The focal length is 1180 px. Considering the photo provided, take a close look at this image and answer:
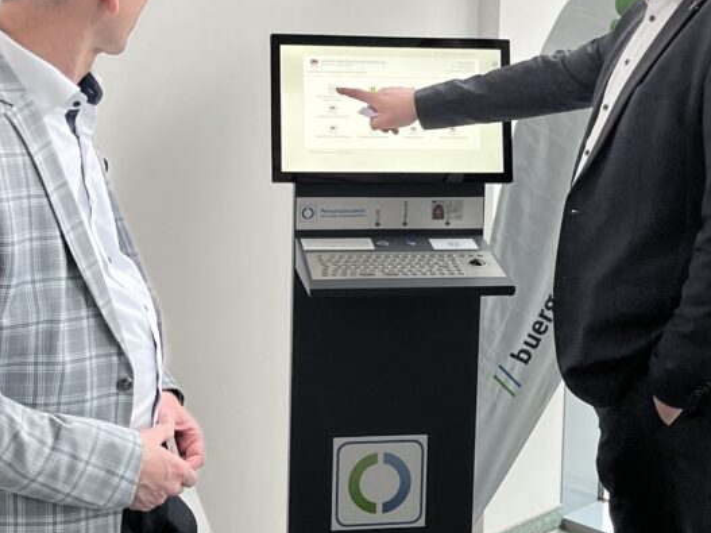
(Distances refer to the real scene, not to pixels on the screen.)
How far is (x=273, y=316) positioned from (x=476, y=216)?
27.0 inches

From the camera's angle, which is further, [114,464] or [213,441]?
[213,441]

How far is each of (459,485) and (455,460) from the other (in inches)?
2.2

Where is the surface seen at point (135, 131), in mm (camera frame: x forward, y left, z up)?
(2530, 468, 289)

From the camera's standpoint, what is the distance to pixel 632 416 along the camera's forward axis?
6.49 ft

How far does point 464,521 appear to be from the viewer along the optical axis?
2.55 metres

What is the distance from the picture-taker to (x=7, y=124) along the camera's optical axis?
1.53m

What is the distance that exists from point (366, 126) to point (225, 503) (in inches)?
41.3

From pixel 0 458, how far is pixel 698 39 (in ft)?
4.02

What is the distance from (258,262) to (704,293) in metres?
1.31

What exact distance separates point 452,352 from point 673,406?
65 cm

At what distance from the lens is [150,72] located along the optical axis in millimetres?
2527

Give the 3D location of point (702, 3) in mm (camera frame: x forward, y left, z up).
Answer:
(1913, -578, 438)

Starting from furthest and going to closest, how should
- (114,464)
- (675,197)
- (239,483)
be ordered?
(239,483)
(675,197)
(114,464)

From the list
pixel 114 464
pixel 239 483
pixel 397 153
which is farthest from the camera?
pixel 239 483

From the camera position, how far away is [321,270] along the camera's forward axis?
2.19 meters

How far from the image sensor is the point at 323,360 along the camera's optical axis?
7.89 ft

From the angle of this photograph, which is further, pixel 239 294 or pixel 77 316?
pixel 239 294

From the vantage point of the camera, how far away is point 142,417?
1754mm

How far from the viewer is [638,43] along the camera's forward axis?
2.10 meters

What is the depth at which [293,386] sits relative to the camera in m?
2.42

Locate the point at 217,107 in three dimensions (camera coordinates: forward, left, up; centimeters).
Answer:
(268, 31, 36)

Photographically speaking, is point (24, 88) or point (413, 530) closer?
point (24, 88)
